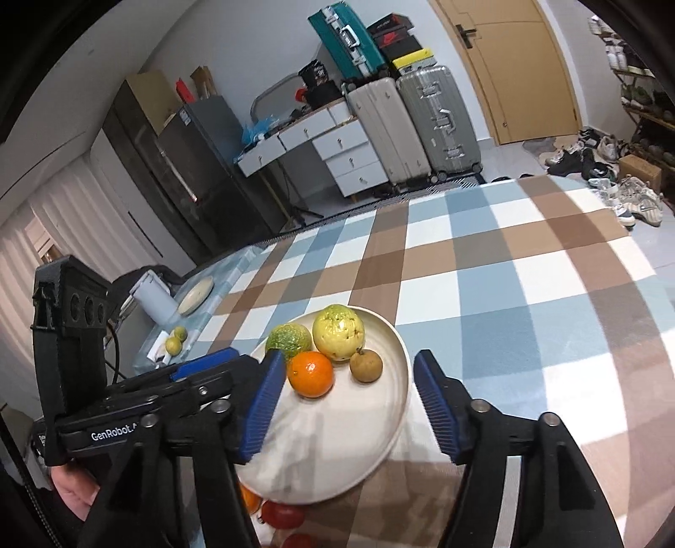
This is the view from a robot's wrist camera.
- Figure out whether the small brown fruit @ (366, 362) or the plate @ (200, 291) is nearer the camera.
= small brown fruit
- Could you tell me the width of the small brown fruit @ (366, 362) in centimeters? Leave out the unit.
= 2.7
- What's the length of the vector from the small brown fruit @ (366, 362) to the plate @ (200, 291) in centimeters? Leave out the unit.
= 94.0
